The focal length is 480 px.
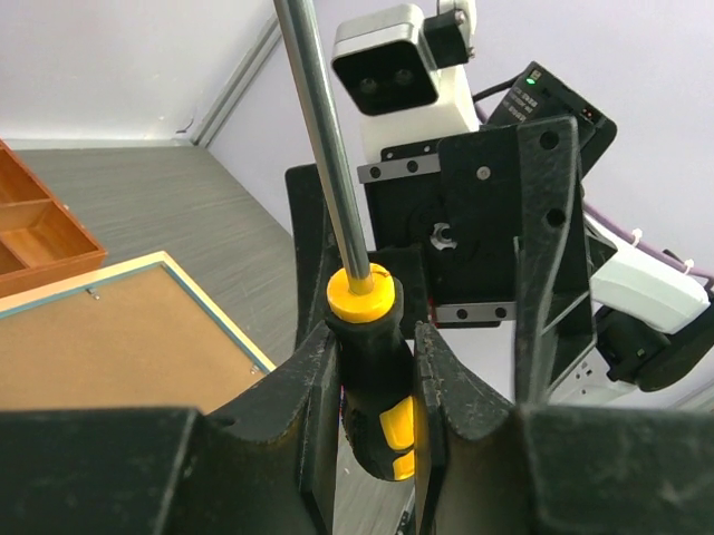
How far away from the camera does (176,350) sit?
0.579 m

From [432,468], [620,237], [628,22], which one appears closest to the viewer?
[432,468]

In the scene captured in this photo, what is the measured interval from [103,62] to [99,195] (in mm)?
186

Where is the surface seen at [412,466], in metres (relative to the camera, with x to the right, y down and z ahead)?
(0.018, 0.065, 0.155)

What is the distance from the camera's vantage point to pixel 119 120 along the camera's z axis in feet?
2.650

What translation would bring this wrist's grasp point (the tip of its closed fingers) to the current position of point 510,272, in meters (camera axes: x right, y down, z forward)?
(0.070, -0.016, 0.082)

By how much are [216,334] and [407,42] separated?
52.0cm

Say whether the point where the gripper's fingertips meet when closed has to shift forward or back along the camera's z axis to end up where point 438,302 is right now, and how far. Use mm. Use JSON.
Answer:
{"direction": "forward", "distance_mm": 100}

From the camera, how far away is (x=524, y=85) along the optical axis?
0.859 feet

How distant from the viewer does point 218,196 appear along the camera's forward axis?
2.944ft

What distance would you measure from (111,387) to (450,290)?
1.311ft

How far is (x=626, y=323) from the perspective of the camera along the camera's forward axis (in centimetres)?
49.2

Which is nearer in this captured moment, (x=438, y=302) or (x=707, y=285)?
(x=438, y=302)

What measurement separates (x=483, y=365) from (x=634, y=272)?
591 millimetres

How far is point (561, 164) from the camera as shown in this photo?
18.6cm

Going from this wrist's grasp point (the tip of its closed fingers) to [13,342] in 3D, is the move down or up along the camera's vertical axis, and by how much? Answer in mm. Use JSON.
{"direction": "down", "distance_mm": 52}

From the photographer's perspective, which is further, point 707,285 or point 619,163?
point 619,163

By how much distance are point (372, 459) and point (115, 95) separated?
783 mm

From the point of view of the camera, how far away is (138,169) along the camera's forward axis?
2.625ft

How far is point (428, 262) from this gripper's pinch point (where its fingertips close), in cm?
10.3

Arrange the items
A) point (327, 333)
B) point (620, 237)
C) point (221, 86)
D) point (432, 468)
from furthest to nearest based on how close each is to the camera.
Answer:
1. point (221, 86)
2. point (620, 237)
3. point (327, 333)
4. point (432, 468)

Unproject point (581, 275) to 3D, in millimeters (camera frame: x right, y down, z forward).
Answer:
(97, 4, 202)

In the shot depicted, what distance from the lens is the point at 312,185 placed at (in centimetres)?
23.5

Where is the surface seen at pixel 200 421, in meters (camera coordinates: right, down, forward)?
(-0.013, 0.013, 0.040)

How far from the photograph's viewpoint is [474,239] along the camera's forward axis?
0.228m

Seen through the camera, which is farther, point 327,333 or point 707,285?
point 707,285

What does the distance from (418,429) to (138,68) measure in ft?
2.654
